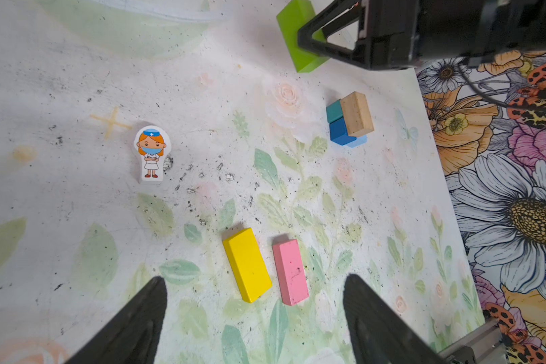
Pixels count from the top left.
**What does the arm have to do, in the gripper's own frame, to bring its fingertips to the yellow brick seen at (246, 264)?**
left: 0.8 cm; down: 10.1 cm; forward: 9.9 cm

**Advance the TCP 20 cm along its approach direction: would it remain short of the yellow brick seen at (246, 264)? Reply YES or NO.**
NO

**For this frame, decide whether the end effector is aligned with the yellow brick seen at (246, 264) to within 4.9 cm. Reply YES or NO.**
NO

